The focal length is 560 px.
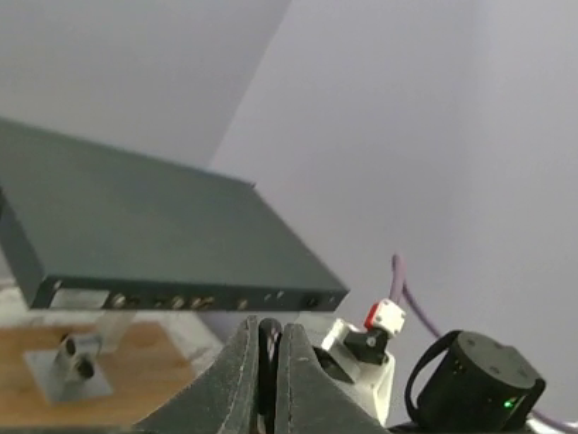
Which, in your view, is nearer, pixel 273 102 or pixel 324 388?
pixel 324 388

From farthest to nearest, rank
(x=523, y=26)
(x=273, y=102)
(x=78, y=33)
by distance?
1. (x=273, y=102)
2. (x=523, y=26)
3. (x=78, y=33)

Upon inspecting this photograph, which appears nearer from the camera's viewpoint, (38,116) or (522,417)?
(522,417)

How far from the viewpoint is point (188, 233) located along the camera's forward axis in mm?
665

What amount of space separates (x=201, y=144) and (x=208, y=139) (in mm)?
18

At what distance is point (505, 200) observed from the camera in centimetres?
83.7

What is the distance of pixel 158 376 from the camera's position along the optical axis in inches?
34.62

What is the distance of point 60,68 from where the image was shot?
78.2 cm

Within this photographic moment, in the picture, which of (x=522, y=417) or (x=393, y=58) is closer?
(x=522, y=417)

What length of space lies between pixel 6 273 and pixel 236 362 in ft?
3.075

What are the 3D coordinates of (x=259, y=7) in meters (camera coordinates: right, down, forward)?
(-0.051, -0.358, 0.986)

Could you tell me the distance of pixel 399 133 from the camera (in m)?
0.935

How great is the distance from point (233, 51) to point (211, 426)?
3.223ft

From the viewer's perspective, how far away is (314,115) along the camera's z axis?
1024 mm

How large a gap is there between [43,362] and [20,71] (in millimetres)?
397

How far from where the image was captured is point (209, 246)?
66.9cm

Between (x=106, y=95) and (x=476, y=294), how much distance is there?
0.648m

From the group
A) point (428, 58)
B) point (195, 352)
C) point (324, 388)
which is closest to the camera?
point (324, 388)

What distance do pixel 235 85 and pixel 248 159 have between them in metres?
0.140

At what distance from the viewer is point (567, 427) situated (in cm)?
46.9

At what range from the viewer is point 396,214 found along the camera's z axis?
0.933m

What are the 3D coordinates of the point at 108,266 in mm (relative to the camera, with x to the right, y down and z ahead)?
(-169, 47, 519)

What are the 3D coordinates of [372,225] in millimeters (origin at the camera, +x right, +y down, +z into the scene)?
(144, 16, 955)
